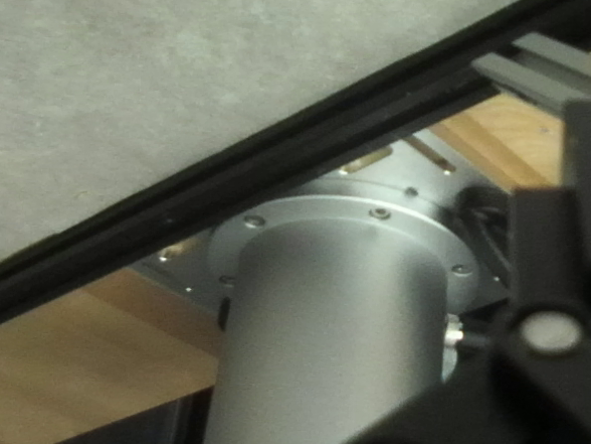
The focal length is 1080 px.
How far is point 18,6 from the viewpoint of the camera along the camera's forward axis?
0.403 meters

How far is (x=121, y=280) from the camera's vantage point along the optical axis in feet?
1.826

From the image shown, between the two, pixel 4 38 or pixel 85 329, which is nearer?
pixel 4 38

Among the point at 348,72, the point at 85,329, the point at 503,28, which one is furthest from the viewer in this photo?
the point at 85,329

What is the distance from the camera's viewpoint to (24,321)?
0.606m

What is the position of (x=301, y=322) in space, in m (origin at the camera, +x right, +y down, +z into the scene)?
(0.003, 0.040, 0.446)

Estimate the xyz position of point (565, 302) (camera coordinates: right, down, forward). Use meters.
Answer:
(0.028, 0.008, 0.111)

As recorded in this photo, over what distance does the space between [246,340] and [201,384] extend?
8.18 inches

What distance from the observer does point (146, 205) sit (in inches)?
19.23

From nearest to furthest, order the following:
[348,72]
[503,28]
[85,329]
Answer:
1. [503,28]
2. [348,72]
3. [85,329]

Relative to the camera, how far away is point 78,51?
420 millimetres

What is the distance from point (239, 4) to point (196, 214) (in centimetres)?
11.6

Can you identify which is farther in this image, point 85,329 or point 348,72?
point 85,329

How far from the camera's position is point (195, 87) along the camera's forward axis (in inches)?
16.81

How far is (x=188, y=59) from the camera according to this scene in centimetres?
41.4

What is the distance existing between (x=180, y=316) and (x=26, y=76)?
18.9cm

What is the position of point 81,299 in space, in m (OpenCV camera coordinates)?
(-0.106, 0.038, 0.580)

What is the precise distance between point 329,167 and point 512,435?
33.4cm

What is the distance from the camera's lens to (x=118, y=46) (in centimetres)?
41.5

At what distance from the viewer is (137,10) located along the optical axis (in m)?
0.395

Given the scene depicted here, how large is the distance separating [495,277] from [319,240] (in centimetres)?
35.4

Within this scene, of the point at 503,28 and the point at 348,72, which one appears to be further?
the point at 348,72

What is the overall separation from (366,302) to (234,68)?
0.364 ft
